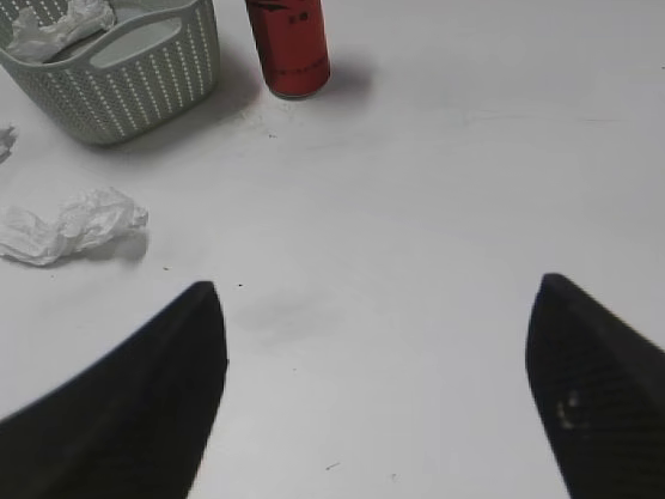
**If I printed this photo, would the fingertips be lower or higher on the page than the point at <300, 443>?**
Higher

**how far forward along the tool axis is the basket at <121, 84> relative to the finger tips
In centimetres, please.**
31.2cm

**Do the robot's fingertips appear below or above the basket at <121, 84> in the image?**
Below

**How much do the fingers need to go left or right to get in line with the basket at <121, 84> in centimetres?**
Left 17.3cm

